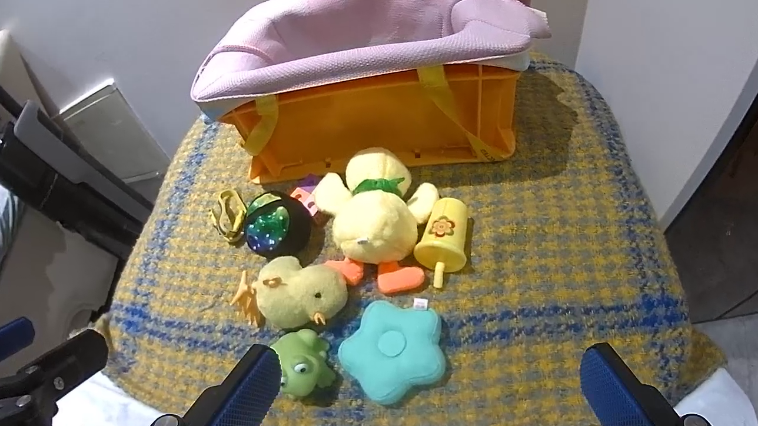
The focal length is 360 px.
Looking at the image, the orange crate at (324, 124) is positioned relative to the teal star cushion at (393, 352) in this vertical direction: up.
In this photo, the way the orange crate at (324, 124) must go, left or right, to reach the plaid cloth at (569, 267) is right.
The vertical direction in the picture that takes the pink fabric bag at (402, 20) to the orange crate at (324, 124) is down.
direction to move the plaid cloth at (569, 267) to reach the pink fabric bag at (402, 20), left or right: left
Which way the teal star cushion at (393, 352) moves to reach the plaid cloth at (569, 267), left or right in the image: right.
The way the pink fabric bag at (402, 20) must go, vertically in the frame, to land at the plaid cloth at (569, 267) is down.
